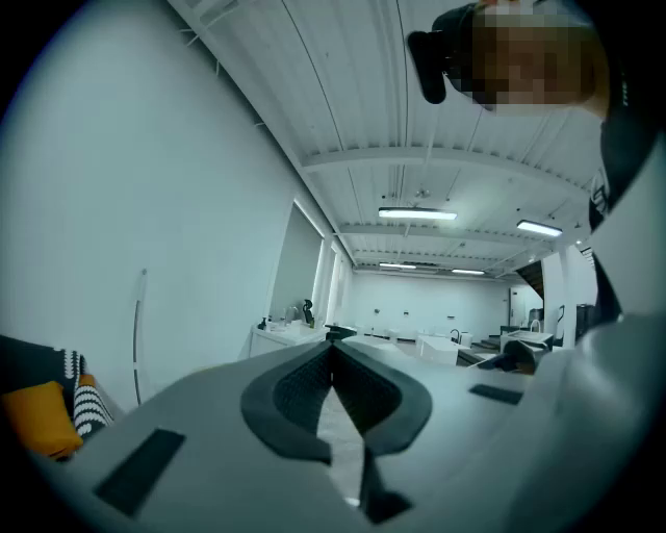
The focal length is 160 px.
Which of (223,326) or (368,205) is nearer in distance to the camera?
(223,326)

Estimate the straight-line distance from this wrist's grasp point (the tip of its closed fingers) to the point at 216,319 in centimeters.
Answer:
131.1

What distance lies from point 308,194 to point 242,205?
133.4cm

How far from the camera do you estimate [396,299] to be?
15.387ft

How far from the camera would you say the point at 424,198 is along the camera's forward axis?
1666 mm

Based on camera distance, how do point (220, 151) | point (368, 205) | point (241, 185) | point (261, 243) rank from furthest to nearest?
point (368, 205), point (261, 243), point (241, 185), point (220, 151)

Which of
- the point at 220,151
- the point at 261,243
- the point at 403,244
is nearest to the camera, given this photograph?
the point at 220,151

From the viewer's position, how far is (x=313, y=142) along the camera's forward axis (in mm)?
1508

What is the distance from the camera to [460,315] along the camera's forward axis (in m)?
4.138

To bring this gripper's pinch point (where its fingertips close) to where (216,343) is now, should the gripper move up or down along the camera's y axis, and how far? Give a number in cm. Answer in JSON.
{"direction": "down", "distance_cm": 54.7}

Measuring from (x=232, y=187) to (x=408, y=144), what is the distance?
1.776 m

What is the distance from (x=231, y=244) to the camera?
3.699ft

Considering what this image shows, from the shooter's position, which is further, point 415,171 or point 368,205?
point 368,205

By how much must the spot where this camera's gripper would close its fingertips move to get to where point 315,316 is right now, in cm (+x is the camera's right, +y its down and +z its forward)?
(-33.9, 96.2, 291.6)

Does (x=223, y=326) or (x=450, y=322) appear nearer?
(x=223, y=326)

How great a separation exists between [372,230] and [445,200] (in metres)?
1.519

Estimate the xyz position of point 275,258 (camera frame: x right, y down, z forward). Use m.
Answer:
(-0.634, -0.082, 1.679)

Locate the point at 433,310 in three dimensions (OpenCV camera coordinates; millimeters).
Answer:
(3191, 1417, 4372)

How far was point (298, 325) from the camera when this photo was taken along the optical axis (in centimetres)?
206.1

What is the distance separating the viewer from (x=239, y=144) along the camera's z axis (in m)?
1.027

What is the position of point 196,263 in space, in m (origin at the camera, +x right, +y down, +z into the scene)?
(-0.908, -0.014, 0.854)

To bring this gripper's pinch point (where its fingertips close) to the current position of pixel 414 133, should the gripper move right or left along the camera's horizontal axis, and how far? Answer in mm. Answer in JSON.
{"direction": "right", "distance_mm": 829}

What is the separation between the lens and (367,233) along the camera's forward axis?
3214 mm

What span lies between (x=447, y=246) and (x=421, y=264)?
3.467 feet

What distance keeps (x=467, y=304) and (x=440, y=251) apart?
2.218m

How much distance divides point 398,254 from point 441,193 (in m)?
2.461

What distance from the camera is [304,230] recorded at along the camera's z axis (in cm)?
256.2
